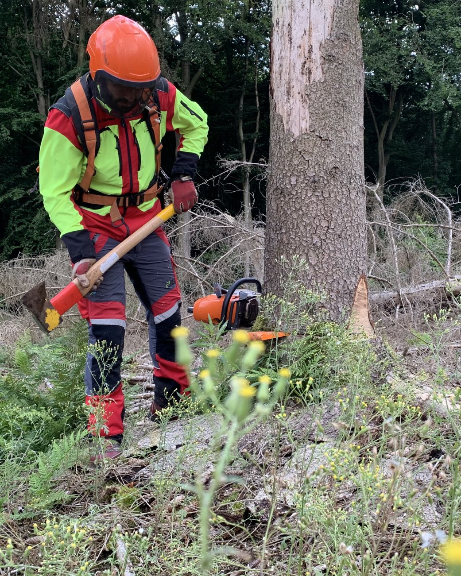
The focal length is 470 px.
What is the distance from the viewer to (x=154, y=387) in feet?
11.5

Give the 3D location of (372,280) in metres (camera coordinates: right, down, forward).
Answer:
(1.76, -0.09, 5.77)

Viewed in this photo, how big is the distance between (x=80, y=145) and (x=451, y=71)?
15029 mm

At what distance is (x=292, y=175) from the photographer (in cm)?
313

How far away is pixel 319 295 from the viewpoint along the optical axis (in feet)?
8.06

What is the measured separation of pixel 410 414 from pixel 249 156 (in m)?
16.1

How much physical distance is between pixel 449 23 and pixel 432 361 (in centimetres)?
1503

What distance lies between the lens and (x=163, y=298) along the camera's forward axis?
3.00m

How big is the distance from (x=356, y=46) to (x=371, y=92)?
1842 cm

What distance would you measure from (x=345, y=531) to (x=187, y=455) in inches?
44.6

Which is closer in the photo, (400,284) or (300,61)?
(300,61)

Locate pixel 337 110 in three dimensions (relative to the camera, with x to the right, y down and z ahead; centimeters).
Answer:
(70, -117, 307)

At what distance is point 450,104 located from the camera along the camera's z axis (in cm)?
1611

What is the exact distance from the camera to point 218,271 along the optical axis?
5.77m

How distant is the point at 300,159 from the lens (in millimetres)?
3098

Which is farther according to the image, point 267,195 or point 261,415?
point 267,195

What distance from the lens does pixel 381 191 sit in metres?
8.45

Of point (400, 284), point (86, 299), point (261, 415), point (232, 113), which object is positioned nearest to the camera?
point (261, 415)

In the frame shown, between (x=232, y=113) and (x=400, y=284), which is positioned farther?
(x=232, y=113)

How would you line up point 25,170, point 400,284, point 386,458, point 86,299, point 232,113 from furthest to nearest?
point 232,113 → point 25,170 → point 400,284 → point 86,299 → point 386,458

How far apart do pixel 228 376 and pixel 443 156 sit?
19660 millimetres

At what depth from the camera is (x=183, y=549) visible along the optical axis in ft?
5.09

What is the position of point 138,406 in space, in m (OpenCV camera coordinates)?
(-0.66, 0.86, 3.38)
